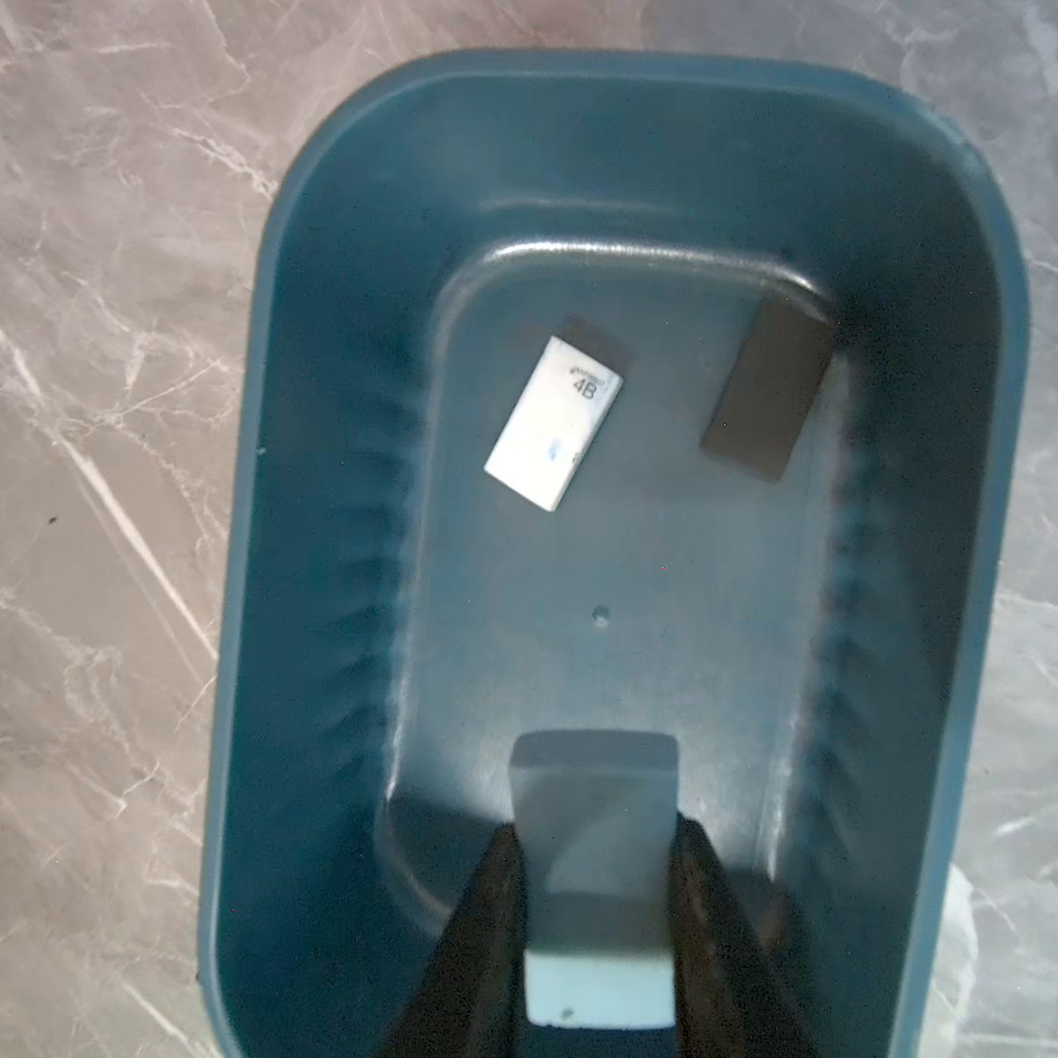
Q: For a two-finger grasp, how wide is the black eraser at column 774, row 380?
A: 2.4 cm
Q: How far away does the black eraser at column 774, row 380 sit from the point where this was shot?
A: 17.0 cm
